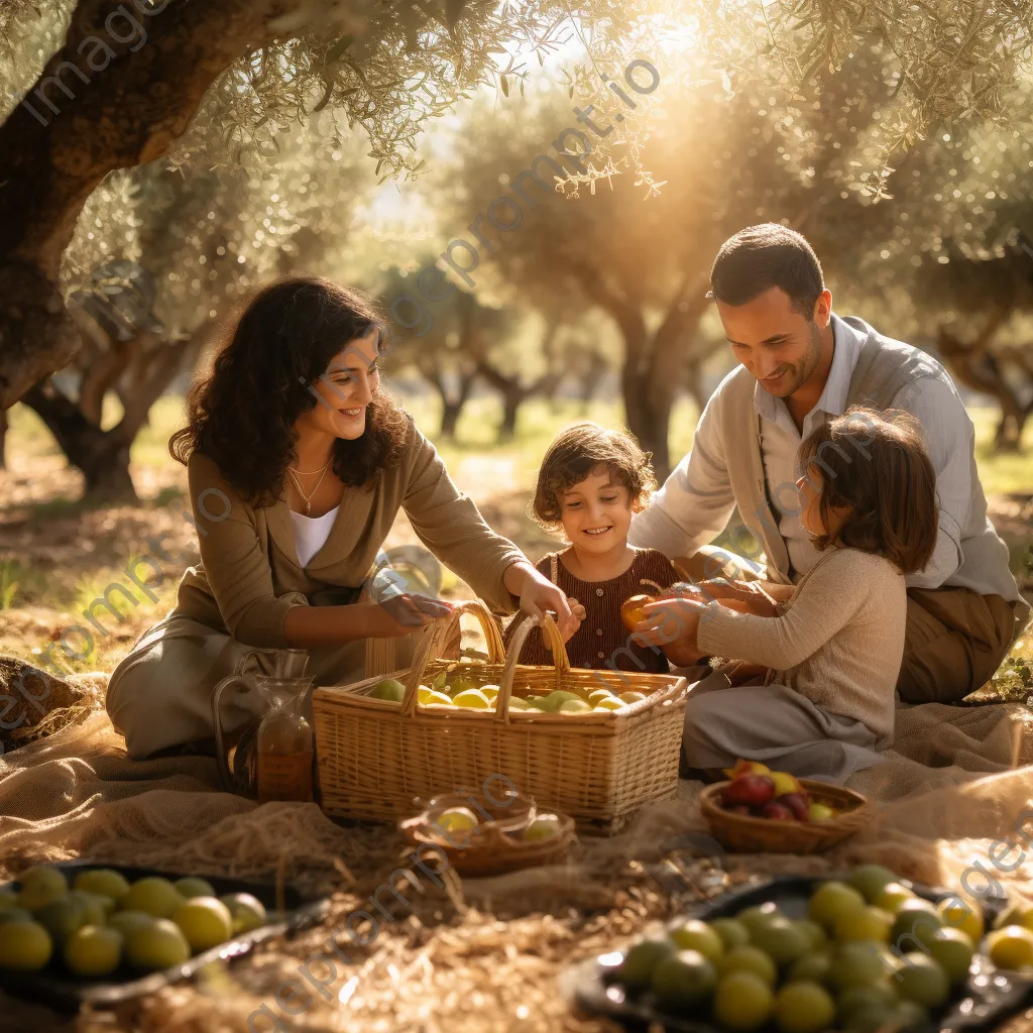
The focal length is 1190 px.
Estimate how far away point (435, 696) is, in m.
3.865
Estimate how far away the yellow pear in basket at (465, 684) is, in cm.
428.5
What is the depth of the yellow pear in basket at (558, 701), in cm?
376.0
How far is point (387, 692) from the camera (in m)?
3.869
